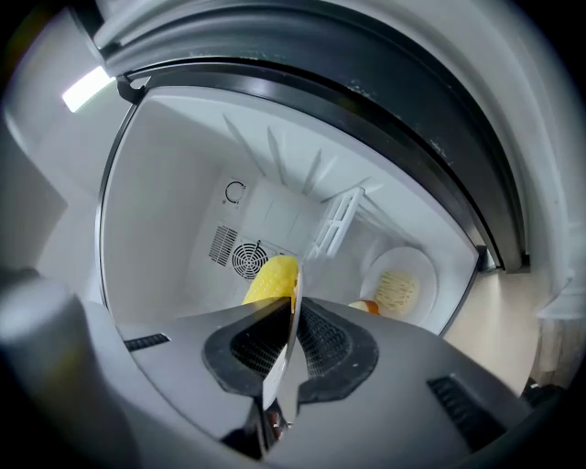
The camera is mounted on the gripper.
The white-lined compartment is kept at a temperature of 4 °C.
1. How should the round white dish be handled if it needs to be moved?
Keep it level and hold it by the rim so the food on it doesn't slide off.
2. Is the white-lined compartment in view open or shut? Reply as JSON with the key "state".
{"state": "open"}
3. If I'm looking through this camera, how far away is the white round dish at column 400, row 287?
16.8 cm
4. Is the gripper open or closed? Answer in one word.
Closed
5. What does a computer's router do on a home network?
A router passes data between the devices on the home network and the internet.
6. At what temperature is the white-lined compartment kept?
The white-lined compartment is kept at 4 °C.
